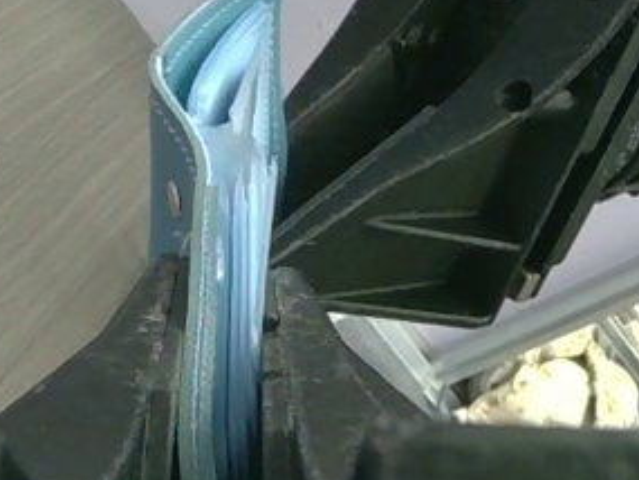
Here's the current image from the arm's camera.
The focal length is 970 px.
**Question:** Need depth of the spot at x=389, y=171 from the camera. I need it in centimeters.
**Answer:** 22.8 cm.

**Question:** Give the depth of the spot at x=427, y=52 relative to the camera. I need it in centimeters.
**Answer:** 25.7 cm.

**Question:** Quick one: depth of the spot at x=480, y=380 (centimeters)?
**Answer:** 103.5 cm.

